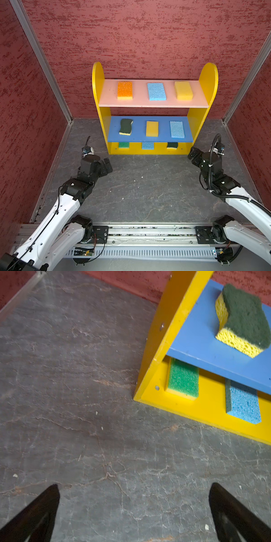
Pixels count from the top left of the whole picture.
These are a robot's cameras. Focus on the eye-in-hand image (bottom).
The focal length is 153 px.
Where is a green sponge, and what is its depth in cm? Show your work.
Pixel: (183, 380)
Edges: (168, 375), (198, 380)
Size in pixels = sqrt((198 - 168)**2 + (380 - 375)**2) = 30 px
Actual size ~ 6.8 cm
Depth = focal length * actual size / size in pixels = 153 * 6.8 / 30 = 34.7 cm
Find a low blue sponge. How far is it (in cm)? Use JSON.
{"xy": [243, 405], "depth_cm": 34.4}
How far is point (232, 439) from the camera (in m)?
0.334
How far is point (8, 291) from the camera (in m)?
0.385
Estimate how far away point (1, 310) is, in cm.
37.7
